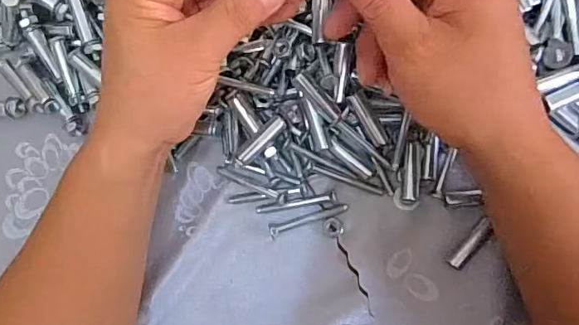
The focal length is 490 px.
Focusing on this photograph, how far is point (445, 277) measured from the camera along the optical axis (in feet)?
1.113

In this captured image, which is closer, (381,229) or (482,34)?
(482,34)

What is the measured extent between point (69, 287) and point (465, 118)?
0.232 meters

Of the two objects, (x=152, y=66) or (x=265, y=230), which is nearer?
(x=152, y=66)

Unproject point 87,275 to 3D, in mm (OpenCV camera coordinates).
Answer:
(-118, 66, 276)

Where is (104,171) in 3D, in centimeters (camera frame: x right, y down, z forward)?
(-10.3, 0.5, 26.6)

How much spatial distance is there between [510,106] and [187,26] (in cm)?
16.3

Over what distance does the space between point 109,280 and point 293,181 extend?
138 millimetres

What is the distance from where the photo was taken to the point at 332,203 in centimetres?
34.6

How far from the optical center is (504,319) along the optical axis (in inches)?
13.09

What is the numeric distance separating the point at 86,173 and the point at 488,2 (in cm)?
22.1

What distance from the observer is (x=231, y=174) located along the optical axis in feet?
1.158

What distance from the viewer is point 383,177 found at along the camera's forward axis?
34.5 centimetres

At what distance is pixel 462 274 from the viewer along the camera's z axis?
338 mm

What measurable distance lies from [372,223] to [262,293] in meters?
0.090

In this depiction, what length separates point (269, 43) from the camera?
342mm

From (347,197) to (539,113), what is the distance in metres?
0.130

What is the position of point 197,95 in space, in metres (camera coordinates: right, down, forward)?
(-0.049, -0.035, 0.259)

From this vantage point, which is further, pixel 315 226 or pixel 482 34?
pixel 315 226

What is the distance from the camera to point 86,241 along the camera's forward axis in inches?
10.76

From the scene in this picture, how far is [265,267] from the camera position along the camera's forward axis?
345mm
